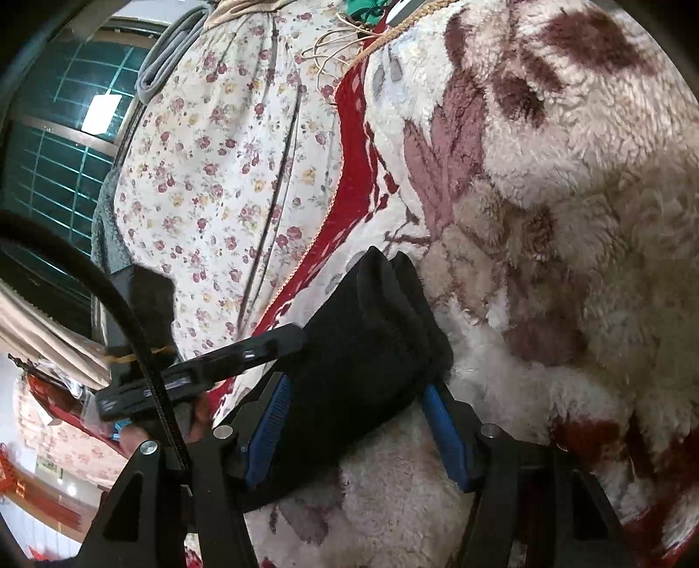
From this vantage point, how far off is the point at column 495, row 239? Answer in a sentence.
In camera coordinates, the point at column 495, row 239 has a depth of 10.1 centimeters.
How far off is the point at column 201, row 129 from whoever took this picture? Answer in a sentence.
The distance between the lens and the point at column 201, row 129 is 38.3 centimeters.
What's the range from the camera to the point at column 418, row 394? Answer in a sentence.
The camera sees the point at column 418, row 394 at a depth of 11.8 centimeters.
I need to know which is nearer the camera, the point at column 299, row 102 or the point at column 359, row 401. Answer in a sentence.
Comparing how far the point at column 299, row 102 and the point at column 359, row 401 are from the camera, the nearer is the point at column 359, row 401.
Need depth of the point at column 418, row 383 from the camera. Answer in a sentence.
The z-distance from the camera to the point at column 418, row 383 is 11.6 centimeters.
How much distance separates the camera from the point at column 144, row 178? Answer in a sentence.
The estimated depth of the point at column 144, row 178 from the camera is 42.5 centimeters.
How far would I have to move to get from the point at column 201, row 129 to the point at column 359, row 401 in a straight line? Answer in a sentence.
The segment joining the point at column 201, row 129 and the point at column 359, row 401 has a length of 56.2 centimeters.
